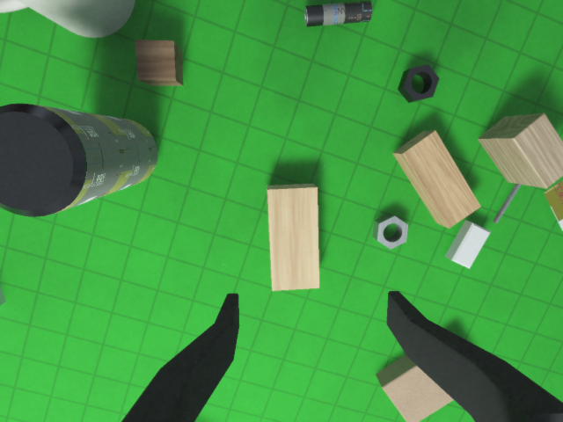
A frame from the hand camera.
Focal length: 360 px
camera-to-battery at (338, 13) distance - 27.4 cm
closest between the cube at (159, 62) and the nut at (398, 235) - The cube
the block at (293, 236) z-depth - 29.3 cm
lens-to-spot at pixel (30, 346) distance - 32.5 cm
